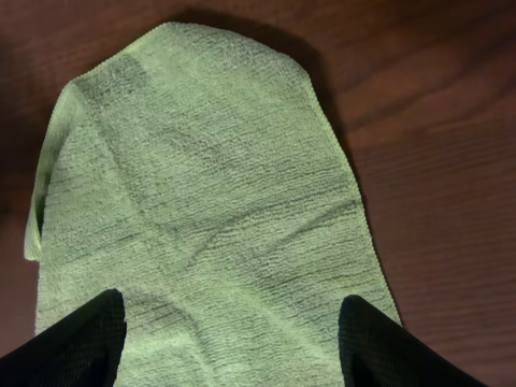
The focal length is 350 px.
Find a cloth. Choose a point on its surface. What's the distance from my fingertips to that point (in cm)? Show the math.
Where the fingertips would meet: pixel (230, 320), depth ≈ 9.5 cm
Cloth: pixel (197, 209), depth ≈ 24.5 cm
Ahead = object depth − fingertip depth = 24.5 − 9.5 = 15.0 cm
Right of the fingertips ≈ -2.4 cm
Down from the fingertips ≈ -2.3 cm
Distance = √(ahead² + right² + down²) = √(15.0² + (-2.4)² + (-2.3)²) = 15.4 cm
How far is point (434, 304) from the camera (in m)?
0.217
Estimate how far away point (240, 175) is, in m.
0.231
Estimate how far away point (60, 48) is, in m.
0.254
